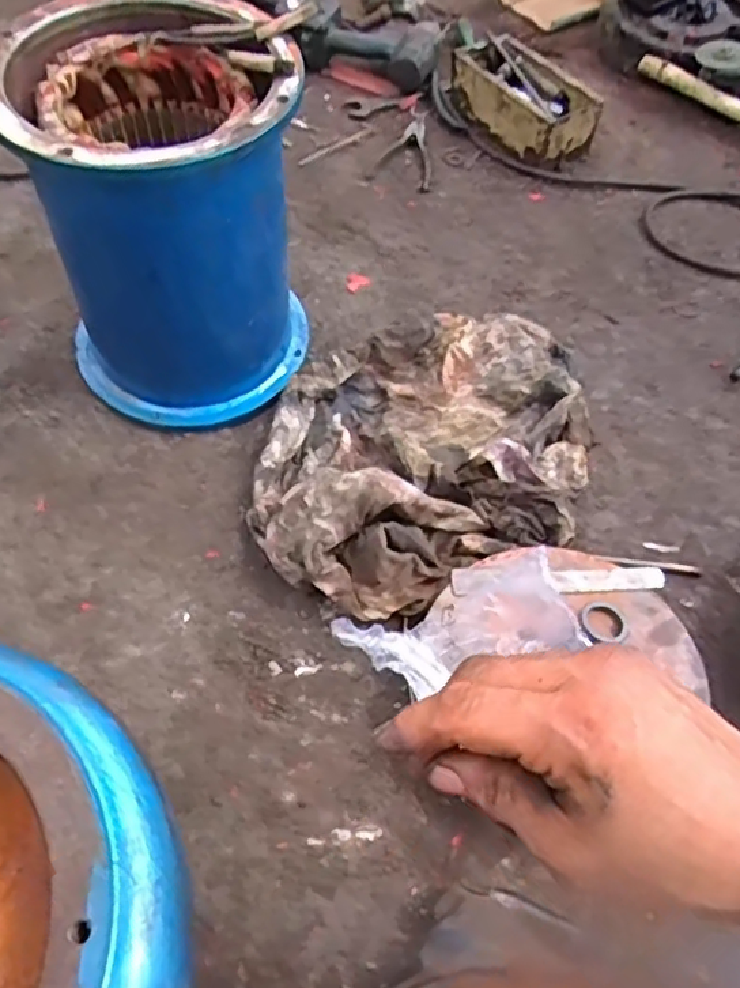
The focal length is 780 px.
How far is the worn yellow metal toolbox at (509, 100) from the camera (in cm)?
110.7
